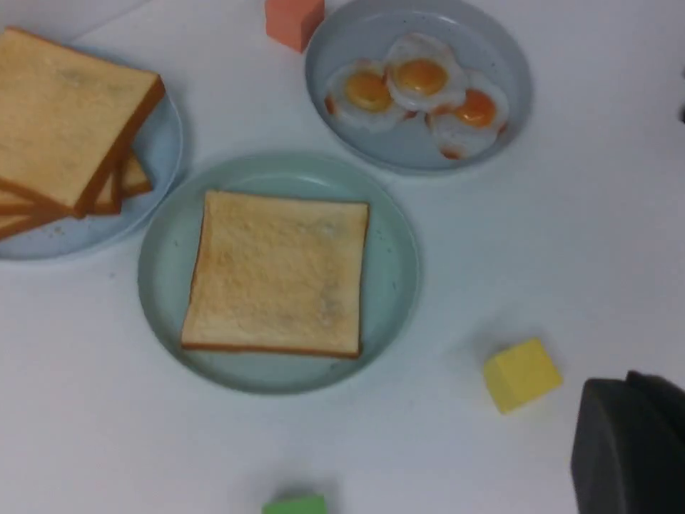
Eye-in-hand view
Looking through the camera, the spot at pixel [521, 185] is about 0.503 m away.
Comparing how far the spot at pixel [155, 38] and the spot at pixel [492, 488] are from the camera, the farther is the spot at pixel [155, 38].
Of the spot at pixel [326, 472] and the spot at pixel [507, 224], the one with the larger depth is the spot at pixel [507, 224].
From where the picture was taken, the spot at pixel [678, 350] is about 0.450 m away.
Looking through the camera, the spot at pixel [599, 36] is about 0.580 m away.
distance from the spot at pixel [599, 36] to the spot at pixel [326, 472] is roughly 0.451 m
